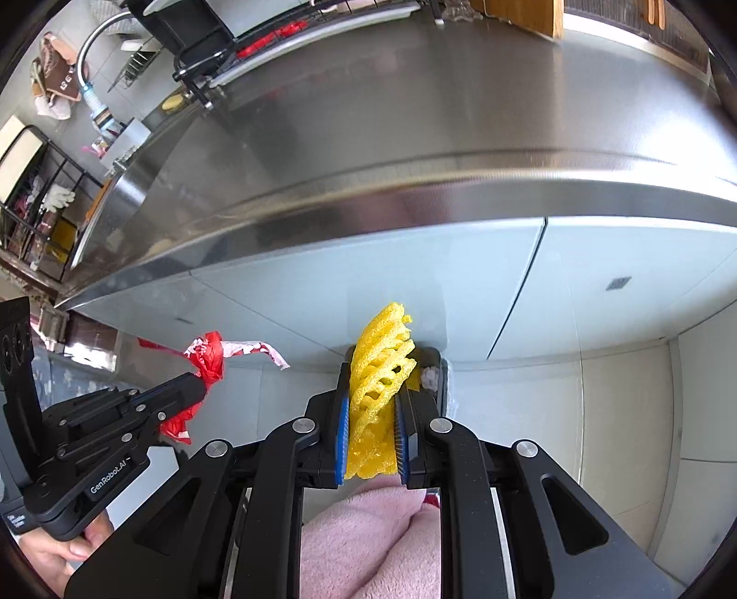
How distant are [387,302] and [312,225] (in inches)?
7.74

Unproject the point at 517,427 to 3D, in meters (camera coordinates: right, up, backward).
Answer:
(0.452, -0.377, -0.709)

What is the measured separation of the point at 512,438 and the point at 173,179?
98.0 cm

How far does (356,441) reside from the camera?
9.7 centimetres

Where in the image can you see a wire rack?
[32,207]

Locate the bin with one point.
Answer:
(443, 364)

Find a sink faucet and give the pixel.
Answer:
[81,63]

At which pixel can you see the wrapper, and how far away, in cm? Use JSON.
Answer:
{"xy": [210, 364], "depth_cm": 16.2}

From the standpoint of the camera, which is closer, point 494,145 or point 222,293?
point 494,145

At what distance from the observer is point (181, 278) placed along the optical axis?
30.9 cm

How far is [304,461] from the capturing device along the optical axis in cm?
6.5

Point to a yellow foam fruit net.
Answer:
(379, 369)

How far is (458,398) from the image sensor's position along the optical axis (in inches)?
31.43

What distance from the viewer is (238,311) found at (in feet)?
1.38

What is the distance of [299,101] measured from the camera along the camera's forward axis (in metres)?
0.22

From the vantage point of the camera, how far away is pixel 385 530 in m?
0.43

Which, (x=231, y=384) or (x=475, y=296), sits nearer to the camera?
(x=475, y=296)

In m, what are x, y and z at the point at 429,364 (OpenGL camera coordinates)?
(0.142, -0.143, -0.632)

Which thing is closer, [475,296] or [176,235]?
[176,235]

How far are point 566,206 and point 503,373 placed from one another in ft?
2.52

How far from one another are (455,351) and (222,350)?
57.8 centimetres

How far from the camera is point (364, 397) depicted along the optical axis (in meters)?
0.10
